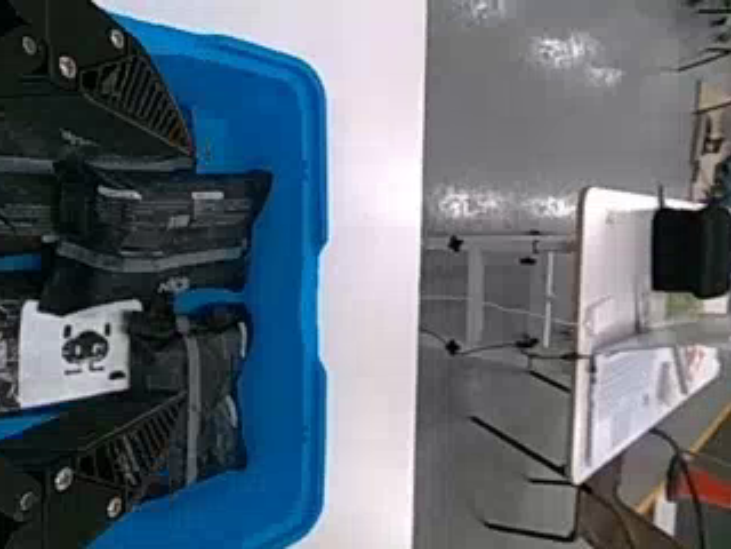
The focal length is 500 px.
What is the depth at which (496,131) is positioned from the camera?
2.004 meters

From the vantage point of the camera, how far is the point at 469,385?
1.966 metres

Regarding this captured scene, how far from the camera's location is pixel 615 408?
42.47 inches

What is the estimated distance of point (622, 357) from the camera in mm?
1082

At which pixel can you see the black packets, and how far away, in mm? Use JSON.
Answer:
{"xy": [151, 229], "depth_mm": 286}

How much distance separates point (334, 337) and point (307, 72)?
23.1 cm

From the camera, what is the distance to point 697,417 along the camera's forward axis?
4941mm

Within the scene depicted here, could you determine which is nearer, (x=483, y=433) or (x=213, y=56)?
(x=213, y=56)

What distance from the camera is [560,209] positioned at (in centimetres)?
244.1

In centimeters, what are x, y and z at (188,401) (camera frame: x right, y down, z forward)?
(-11.9, 8.5, 33.0)

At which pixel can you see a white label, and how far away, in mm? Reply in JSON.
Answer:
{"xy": [76, 351], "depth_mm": 290}

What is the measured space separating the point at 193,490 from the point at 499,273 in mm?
1800

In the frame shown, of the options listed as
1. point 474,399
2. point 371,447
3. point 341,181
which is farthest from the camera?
point 474,399

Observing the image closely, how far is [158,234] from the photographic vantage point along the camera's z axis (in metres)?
0.291

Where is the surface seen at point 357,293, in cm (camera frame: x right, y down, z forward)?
(-0.8, 1.8, 46.3)

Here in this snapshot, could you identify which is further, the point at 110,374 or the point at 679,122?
the point at 679,122

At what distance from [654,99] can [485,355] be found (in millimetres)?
2820

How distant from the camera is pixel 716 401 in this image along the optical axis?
5411 mm

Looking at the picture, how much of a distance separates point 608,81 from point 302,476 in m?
2.952
